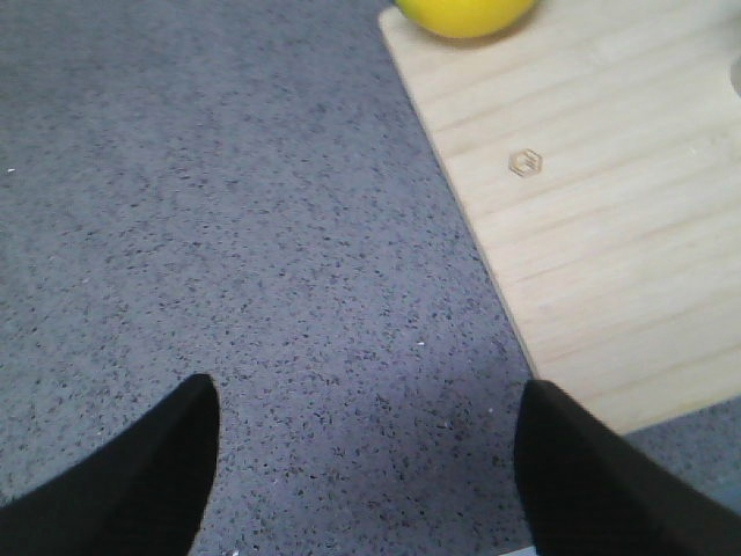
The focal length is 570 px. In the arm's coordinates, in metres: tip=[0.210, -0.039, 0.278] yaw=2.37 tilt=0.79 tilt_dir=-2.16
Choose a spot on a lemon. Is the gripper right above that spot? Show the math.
Lemon: at (448, 17)
Spot straight below the gripper: (419, 470)
Gap right in the picture: about 0.021 m
Gap up in the picture: about 0.231 m
Picture right, in the arm's axes = (cos(yaw), sin(yaw)) = (cos(2.37), sin(2.37)) = (-0.717, 0.697)
Picture up, in the arm's axes = (-sin(yaw), cos(yaw)) = (-0.697, -0.717)
Move = gap right * picture right + gap up * picture up = 0.021 * (-0.717, 0.697) + 0.231 * (-0.697, -0.717) = (-0.176, -0.151) m
Target = tip + move = (0.210, -0.039) + (-0.176, -0.151) = (0.034, -0.190) m
Distance to move = sqrt((-0.176)^2 + (-0.151)^2) = 0.232 m
Lined up (within 0.02 m)? 0.232 >= 0.02, so no
